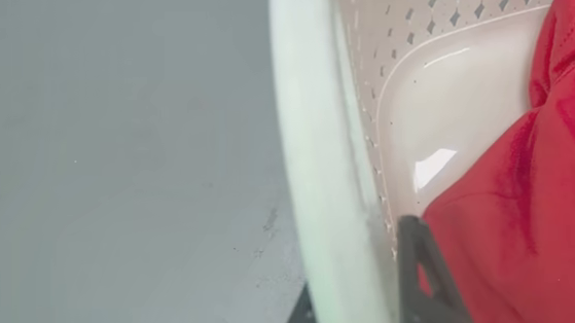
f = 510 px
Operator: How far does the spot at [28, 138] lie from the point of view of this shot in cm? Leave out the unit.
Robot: 26.9
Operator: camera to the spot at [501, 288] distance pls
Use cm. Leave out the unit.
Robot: 17.9
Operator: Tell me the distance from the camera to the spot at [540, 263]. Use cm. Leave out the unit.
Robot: 17.1
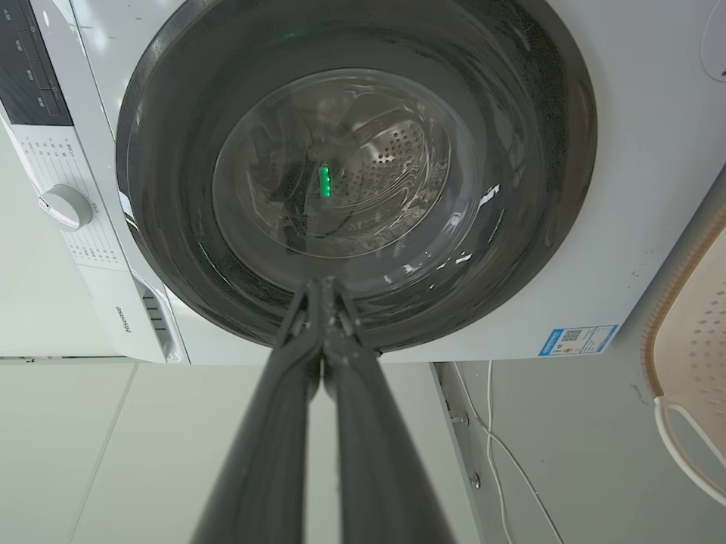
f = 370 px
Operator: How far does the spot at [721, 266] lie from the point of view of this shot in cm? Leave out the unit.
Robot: 39.6
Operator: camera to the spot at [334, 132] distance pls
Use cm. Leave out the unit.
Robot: 39.7
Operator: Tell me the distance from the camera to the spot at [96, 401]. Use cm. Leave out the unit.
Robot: 120.6
